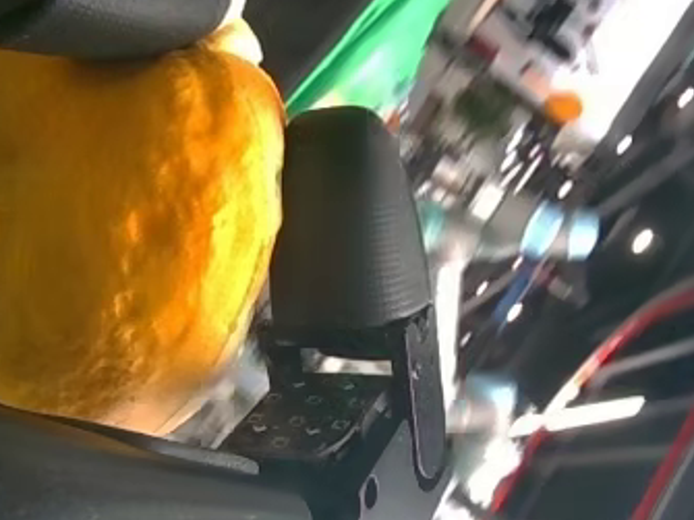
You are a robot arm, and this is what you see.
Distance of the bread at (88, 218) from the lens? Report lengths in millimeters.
99
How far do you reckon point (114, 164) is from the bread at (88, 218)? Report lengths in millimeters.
8
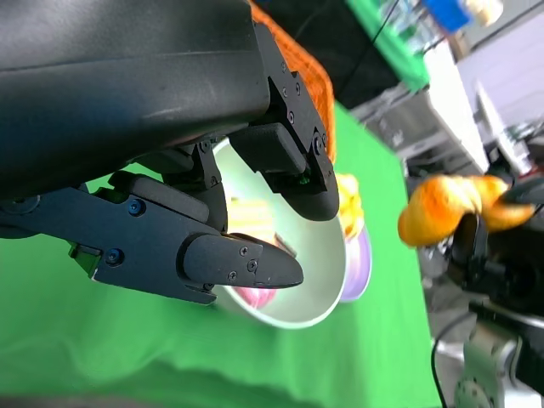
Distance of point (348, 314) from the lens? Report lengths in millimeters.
514
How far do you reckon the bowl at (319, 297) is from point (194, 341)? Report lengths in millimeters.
137
